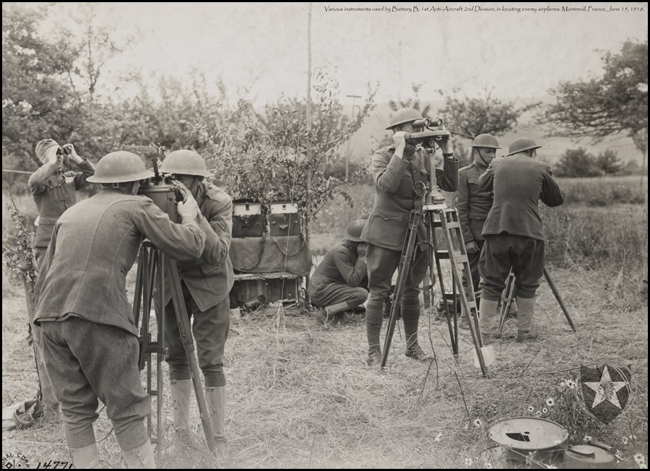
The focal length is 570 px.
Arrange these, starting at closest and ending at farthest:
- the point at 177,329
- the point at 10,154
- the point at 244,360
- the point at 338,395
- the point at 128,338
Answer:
the point at 128,338 < the point at 177,329 < the point at 338,395 < the point at 244,360 < the point at 10,154

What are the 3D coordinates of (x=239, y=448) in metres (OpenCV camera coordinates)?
(-0.57, 1.41, 3.76)

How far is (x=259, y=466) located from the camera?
11.5ft

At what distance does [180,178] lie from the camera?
143 inches

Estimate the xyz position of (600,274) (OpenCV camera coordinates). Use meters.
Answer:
(3.91, 0.56, 8.06)

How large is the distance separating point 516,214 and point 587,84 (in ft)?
15.9

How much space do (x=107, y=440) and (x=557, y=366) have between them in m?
3.57

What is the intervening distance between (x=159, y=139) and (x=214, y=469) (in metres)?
15.6

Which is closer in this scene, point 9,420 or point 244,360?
point 9,420

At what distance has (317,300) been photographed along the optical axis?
6906 mm

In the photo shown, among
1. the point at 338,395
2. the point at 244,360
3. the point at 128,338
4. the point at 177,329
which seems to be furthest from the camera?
the point at 244,360

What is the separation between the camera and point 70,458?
3.63 meters

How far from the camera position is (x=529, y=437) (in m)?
3.38

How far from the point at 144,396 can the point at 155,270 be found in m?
0.74

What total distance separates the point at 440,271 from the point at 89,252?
2980mm

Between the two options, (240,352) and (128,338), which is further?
(240,352)

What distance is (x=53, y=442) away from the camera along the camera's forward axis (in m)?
3.94

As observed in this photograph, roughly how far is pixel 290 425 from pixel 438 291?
14.3ft

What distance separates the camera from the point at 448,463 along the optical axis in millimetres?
3395

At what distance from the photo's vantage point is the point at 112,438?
389cm

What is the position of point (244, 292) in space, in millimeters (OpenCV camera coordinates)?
(-1012, 712, 7129)

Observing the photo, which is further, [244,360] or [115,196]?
[244,360]

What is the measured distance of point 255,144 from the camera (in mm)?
7266
